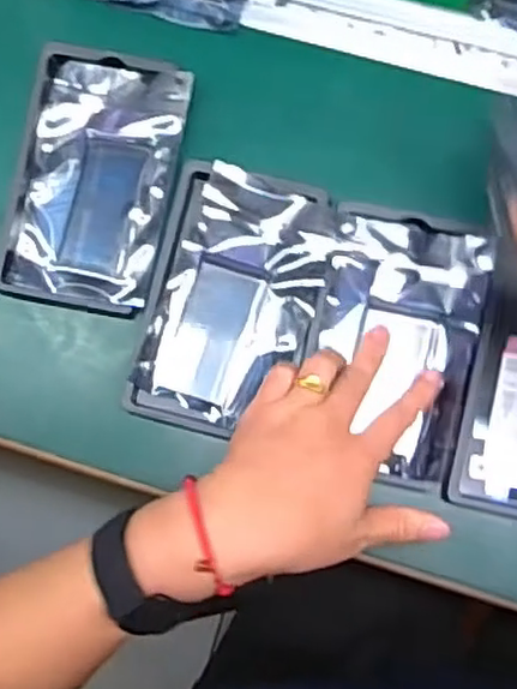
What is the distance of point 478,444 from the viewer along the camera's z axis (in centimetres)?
46.8

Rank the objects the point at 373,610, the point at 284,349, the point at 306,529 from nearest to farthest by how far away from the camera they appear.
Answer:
the point at 306,529 → the point at 284,349 → the point at 373,610

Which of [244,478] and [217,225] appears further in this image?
[217,225]

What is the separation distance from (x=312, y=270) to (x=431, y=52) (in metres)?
0.16

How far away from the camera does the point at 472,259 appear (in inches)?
18.48

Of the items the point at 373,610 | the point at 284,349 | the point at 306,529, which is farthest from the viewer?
the point at 373,610

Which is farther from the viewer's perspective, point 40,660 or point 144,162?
point 144,162

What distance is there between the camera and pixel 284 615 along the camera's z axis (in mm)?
576

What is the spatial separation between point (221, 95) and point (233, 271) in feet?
0.37

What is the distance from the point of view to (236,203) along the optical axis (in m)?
0.49

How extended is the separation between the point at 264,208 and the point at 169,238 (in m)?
0.06

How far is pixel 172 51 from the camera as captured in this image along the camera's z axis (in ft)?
1.67

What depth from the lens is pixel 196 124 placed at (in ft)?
1.65

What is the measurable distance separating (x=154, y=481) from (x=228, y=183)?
0.619 feet

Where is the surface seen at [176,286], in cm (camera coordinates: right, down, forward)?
(-5.0, -3.5, 48.7)

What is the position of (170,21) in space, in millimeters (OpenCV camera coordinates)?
(-56, -204, 518)

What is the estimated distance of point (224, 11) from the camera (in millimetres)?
519

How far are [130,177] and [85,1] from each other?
12.9 centimetres

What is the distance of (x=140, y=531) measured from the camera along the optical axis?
1.278 ft

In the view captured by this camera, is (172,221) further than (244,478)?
Yes

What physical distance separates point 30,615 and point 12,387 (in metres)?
0.15

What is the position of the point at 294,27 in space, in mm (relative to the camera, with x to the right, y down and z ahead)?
(22, -199, 516)

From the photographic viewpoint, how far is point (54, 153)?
0.51 meters
